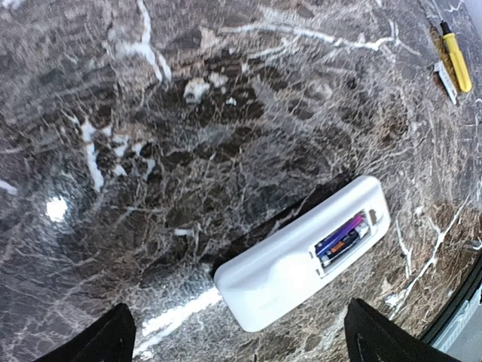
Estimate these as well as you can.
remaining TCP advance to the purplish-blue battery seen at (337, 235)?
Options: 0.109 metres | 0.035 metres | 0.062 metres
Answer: 0.062 metres
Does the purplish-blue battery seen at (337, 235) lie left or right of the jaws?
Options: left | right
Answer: right
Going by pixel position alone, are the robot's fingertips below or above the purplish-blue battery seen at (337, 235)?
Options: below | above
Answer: below
